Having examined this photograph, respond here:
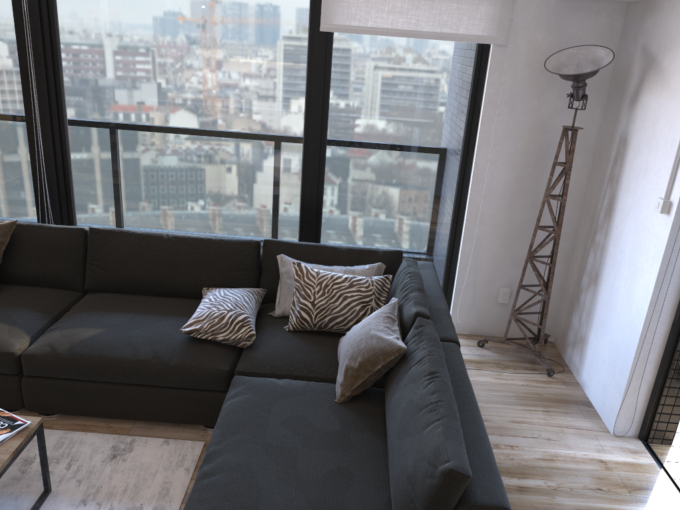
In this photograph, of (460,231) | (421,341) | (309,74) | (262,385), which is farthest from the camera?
(460,231)

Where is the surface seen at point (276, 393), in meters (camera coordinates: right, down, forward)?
(-0.26, 0.57, 2.43)

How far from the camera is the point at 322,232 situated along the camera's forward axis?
3.77 metres

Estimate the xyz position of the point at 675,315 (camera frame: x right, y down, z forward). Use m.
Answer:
(1.55, 0.28, 2.72)

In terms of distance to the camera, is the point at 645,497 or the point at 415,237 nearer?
the point at 645,497

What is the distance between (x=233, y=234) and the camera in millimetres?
3796

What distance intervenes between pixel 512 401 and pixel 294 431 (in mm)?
1486

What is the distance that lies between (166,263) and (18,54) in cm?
153

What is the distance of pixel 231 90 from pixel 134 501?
2.28 m

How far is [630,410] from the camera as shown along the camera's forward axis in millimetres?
2907

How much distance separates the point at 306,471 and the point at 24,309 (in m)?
1.83

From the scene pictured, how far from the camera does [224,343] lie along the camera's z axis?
282 centimetres

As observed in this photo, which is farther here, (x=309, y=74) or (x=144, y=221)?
(x=144, y=221)

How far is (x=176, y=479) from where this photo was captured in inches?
96.1

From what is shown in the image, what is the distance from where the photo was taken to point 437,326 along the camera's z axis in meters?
2.66

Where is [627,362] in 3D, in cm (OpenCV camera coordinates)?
(140, 52, 287)

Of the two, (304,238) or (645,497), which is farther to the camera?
(304,238)

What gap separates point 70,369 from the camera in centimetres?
265

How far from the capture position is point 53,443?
2598mm

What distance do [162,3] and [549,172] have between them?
2.43m

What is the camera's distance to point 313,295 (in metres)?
2.91

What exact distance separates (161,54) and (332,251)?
1.52m

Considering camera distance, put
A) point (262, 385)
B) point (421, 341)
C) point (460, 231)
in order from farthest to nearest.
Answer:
point (460, 231)
point (262, 385)
point (421, 341)
